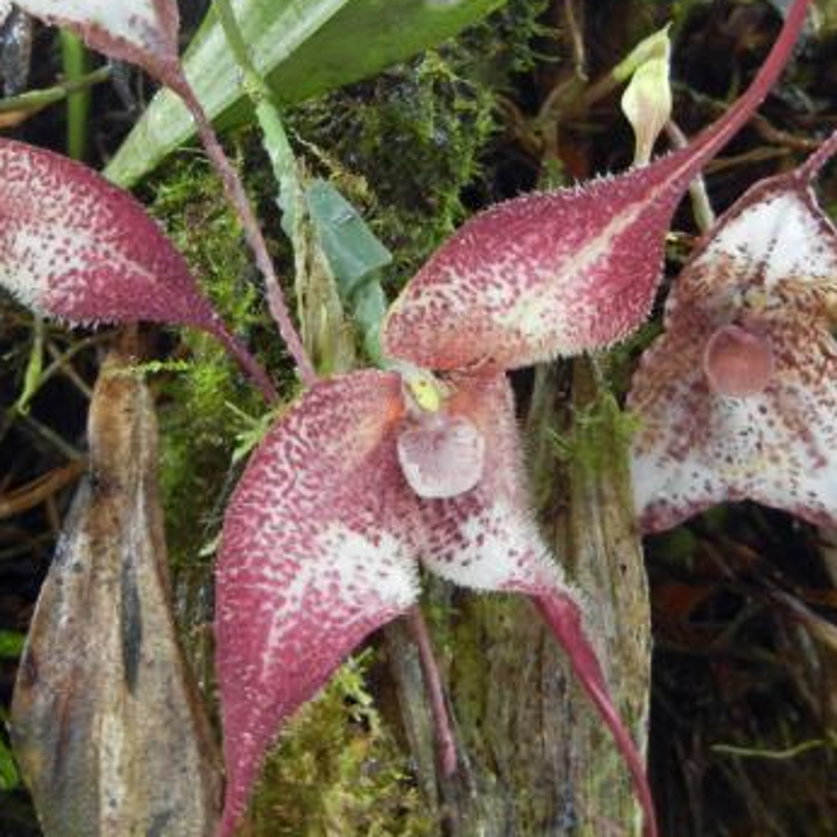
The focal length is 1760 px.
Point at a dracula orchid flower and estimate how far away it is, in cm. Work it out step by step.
Position in the image: (763, 378)
Opposite edges: (753, 189), (772, 504)
Span in pixels = √((772 − 753)² + (504 − 189)²) = 316 px
Real span ≈ 5.0 cm
Depth = focal length × real span ÷ span in pixels = 1760 × 5.0 ÷ 316 = 27.8 cm
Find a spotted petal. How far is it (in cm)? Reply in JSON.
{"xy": [306, 567], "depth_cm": 23.2}
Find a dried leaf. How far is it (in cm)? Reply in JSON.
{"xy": [117, 671], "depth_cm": 26.4}
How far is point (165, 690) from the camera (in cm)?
26.1
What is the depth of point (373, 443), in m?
0.24
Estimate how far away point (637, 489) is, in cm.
29.5
